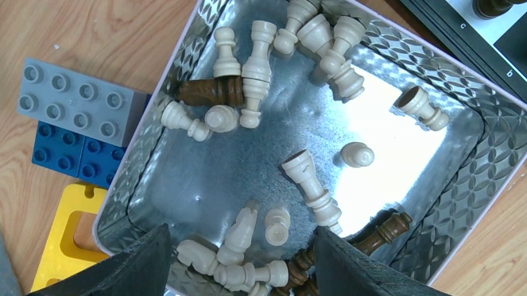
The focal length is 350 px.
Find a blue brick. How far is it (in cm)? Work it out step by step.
Pixel: (60, 143)
Edges: (35, 141), (81, 157)
Apparent span = sqrt((81 - 35)^2 + (157 - 141)^2) = 49 px
Physical span: about 3.1 cm
Distance = focal length * physical span / apparent span = 350 * 3.1 / 49 = 22.1 cm
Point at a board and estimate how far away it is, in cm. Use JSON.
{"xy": [495, 44], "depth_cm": 17.6}
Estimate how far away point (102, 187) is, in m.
0.222
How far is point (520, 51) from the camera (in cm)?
17.5
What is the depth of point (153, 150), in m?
0.222
